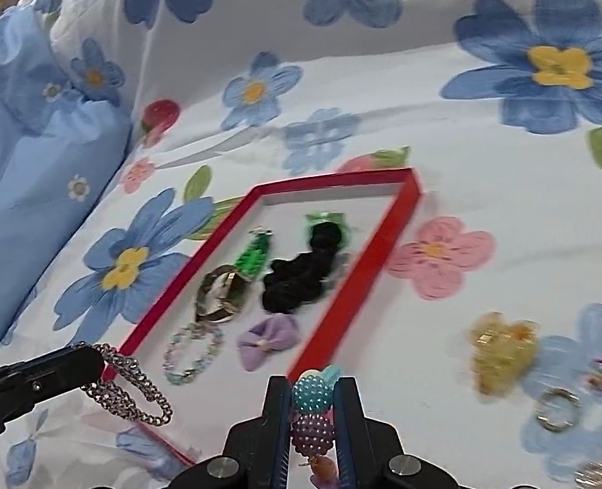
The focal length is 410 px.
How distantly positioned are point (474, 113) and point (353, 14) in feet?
0.74

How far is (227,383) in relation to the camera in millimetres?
296

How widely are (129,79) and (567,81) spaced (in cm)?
73.7

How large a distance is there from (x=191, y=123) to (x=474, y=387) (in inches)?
24.38

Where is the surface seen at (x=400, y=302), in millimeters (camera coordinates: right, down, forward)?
(69, 40, 276)

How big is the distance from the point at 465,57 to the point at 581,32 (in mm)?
160

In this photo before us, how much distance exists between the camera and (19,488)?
0.24 m

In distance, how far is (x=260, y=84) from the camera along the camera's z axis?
58.7 centimetres

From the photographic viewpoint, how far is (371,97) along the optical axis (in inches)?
19.07

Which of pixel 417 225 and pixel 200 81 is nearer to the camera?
pixel 417 225

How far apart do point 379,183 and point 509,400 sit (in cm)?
23.7

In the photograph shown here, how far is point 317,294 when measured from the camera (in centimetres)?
31.6

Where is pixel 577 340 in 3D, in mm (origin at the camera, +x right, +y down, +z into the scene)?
(159, 51, 189)

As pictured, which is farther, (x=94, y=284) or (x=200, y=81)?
(x=200, y=81)

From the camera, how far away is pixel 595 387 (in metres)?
0.17

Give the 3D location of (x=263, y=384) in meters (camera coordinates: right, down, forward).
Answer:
(-0.027, 0.099, 0.277)

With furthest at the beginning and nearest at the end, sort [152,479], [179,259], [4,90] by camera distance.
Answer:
[4,90], [179,259], [152,479]

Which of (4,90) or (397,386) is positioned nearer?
(397,386)

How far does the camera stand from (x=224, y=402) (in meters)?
0.28

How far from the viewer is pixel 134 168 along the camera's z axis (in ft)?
2.29

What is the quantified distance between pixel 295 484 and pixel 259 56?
0.58 meters

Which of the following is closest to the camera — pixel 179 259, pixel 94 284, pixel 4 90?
pixel 179 259

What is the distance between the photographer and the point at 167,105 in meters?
0.71
